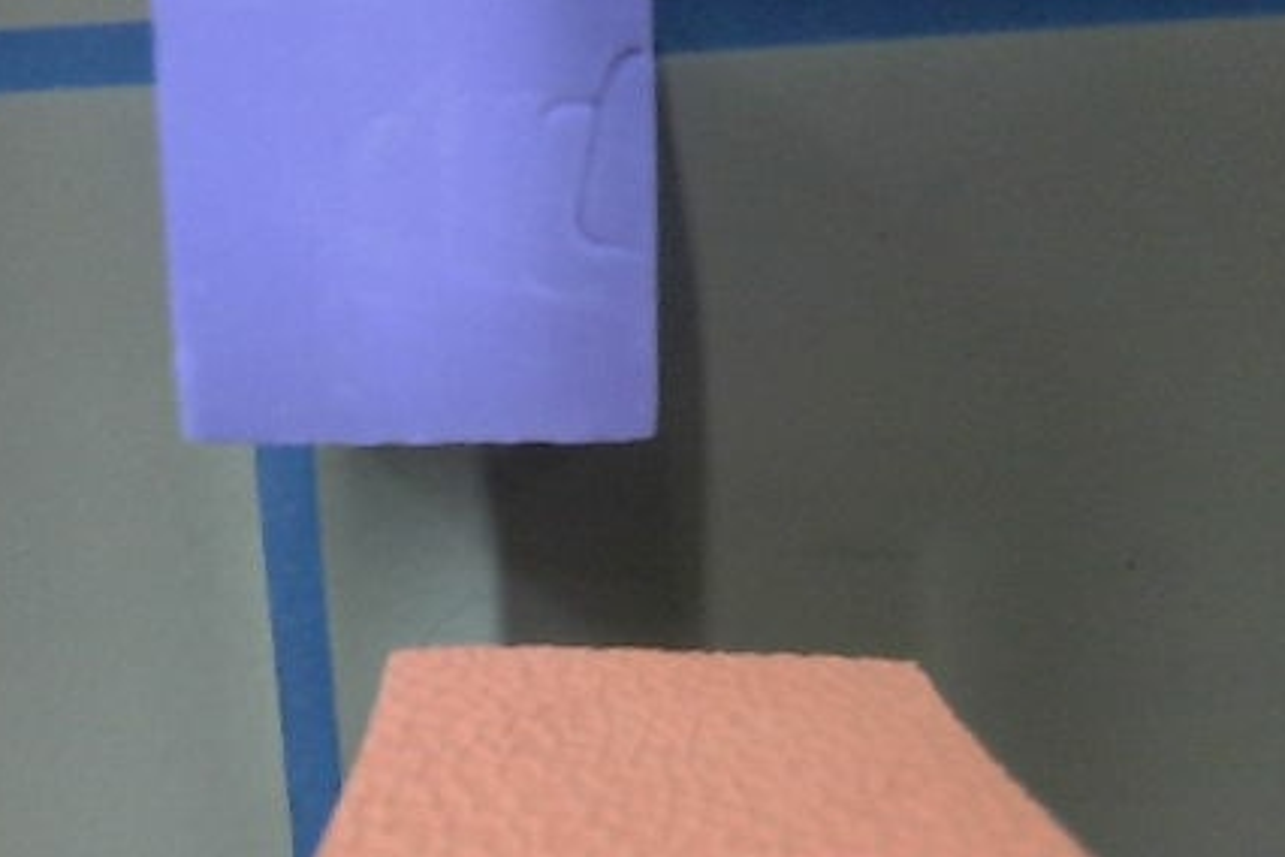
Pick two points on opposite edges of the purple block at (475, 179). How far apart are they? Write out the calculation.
Real span ≈ 5.9 cm
Endpoints: (163, 192), (651, 173)
Span in the image = √((651 − 163)² + (192 − 173)²) = 488 px
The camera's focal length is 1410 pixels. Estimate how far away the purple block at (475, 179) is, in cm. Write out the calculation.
Depth = focal length × real span ÷ span in the image = 1410 × 5.9 ÷ 488 = 17.0 cm
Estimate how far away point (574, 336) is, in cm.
17.0
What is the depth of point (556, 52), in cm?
16.5
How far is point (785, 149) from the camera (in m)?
0.224
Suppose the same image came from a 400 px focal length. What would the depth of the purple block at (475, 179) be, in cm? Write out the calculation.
Depth = focal length × real span ÷ span in the image = 400 × 5.9 ÷ 488 = 4.8 cm
